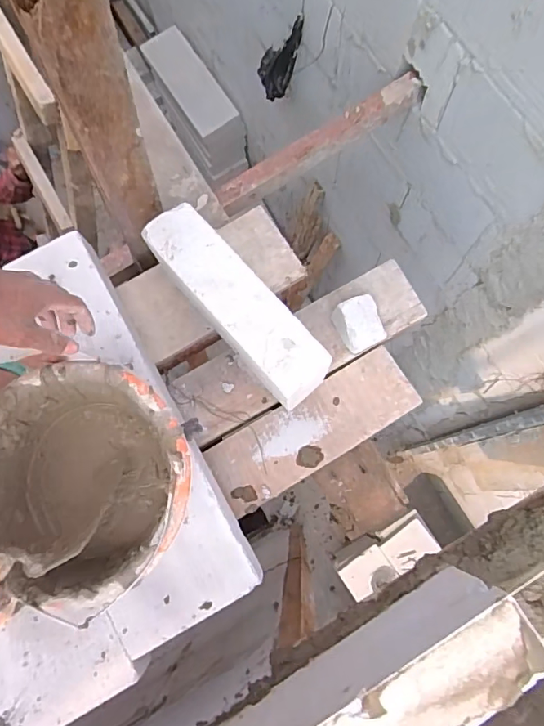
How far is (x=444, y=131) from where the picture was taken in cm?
101.8

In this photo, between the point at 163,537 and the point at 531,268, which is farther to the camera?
the point at 531,268

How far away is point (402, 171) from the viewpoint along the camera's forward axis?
4.045ft

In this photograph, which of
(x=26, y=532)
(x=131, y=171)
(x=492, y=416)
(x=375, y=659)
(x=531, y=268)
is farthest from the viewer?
(x=492, y=416)

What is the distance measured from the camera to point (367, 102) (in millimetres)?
1006

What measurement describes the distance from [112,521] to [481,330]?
3.508 ft

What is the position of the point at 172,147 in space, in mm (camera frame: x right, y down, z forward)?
(-194, -420, 955)

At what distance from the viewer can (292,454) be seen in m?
0.77

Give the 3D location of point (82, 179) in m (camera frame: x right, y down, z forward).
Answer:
(-0.441, -0.428, 1.142)

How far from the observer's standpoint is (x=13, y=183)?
1.61m

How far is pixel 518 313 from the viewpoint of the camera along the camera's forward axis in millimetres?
1110

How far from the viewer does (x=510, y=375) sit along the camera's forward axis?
50.37 inches

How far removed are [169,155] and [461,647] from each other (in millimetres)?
917

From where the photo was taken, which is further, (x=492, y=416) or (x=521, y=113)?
(x=492, y=416)

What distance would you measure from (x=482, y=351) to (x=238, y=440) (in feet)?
2.84

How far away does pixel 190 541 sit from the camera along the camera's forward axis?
66.8cm

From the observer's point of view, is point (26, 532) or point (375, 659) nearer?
point (375, 659)

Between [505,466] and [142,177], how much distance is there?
1.47 meters

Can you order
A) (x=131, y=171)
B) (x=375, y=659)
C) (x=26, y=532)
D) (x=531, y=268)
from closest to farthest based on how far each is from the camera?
(x=375, y=659) → (x=26, y=532) → (x=131, y=171) → (x=531, y=268)

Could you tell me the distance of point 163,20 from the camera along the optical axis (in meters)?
2.38

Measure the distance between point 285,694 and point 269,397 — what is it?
39.2 centimetres

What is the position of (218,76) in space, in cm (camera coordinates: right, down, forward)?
(-24.2, -129.7, 221.8)

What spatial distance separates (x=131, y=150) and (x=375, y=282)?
0.42 meters
